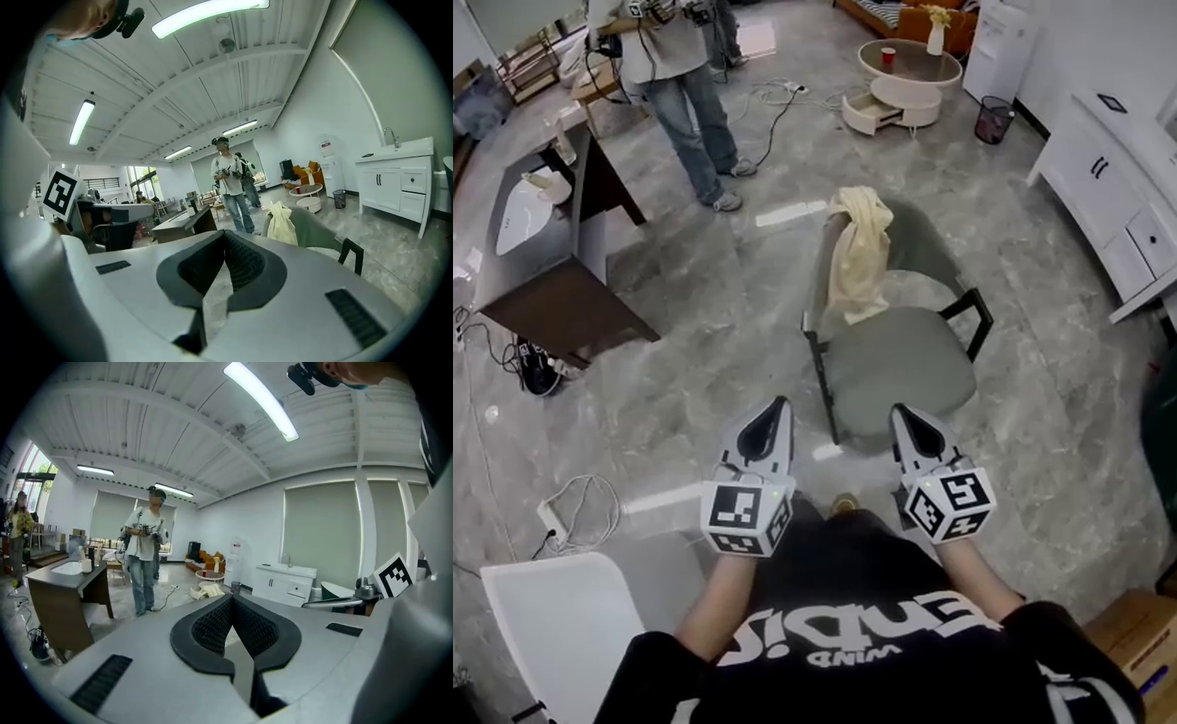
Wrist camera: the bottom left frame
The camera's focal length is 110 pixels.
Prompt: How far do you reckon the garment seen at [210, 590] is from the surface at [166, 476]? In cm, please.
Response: 308.3 centimetres

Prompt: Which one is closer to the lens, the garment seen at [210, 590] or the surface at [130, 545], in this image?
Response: the garment seen at [210, 590]

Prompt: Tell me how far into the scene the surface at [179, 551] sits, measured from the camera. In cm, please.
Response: 438.4 centimetres

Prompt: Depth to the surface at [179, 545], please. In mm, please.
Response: 4397 millimetres

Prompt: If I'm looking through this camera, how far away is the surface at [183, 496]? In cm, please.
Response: 398.4 centimetres

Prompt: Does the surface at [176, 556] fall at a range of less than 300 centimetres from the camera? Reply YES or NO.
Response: NO

